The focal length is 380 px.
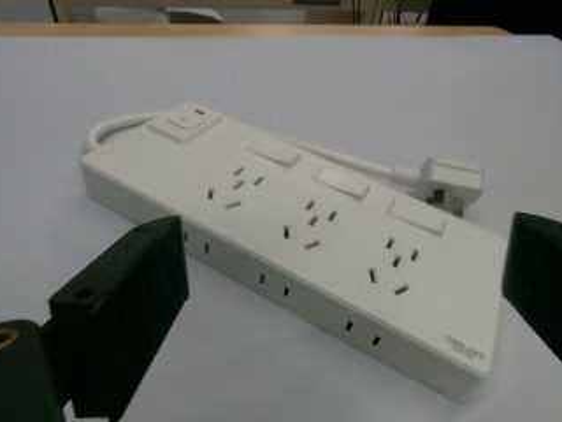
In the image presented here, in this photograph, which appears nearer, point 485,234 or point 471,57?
point 485,234

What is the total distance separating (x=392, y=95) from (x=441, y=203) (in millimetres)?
170

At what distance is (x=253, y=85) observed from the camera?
1.110 ft

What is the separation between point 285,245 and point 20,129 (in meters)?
0.199

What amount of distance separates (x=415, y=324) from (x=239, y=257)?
0.264ft

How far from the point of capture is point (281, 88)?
0.339 metres

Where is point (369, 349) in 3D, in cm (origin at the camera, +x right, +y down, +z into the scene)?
(3.8, 5.9, 16.2)

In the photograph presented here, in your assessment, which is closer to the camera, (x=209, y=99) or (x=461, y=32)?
(x=209, y=99)

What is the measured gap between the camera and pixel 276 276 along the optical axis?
0.552 ft

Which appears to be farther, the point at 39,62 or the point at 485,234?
the point at 39,62

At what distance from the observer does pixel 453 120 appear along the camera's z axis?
13.21 inches

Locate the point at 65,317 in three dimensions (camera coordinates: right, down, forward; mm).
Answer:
(-35, 17, 65)

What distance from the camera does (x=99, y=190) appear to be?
0.207 metres

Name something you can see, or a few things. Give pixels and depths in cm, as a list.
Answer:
- strip (301,238): 17.9 cm

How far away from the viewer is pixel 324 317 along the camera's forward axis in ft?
0.546

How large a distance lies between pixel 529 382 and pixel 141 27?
0.496m

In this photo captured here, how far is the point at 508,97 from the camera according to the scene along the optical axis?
387 mm

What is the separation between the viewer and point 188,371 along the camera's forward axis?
152mm
